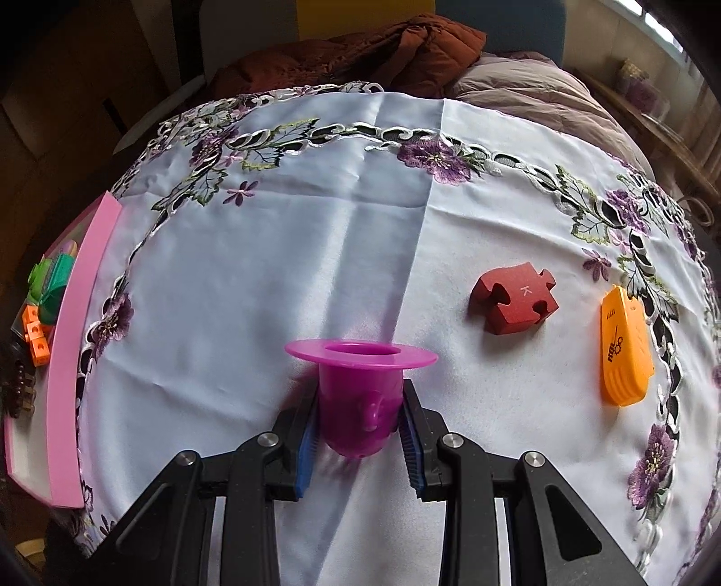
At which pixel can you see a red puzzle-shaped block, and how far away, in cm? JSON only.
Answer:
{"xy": [513, 300], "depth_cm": 12.3}

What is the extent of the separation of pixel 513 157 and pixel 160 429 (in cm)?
32.8

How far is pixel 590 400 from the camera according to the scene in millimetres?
109

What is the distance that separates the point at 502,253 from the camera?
14.9 cm

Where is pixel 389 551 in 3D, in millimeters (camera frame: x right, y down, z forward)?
(14, 105, 90)

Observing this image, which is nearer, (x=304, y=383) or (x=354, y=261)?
(x=304, y=383)

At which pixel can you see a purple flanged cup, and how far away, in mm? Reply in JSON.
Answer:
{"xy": [360, 392], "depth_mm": 92}

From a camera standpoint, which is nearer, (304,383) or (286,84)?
(304,383)

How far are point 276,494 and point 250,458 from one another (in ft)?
0.042

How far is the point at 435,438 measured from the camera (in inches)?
3.24

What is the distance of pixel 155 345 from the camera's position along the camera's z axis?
0.136 m

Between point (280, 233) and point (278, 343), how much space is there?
7.2 cm

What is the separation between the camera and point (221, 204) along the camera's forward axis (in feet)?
0.587

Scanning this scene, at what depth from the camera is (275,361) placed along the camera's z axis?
0.131 meters

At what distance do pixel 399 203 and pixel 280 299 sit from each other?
0.096 metres

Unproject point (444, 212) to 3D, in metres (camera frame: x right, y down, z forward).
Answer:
(0.055, -0.066, 0.163)

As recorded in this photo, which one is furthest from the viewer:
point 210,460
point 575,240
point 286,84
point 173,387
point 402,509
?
point 286,84

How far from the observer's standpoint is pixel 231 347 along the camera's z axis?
13.5 cm

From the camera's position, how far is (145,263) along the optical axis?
163 mm
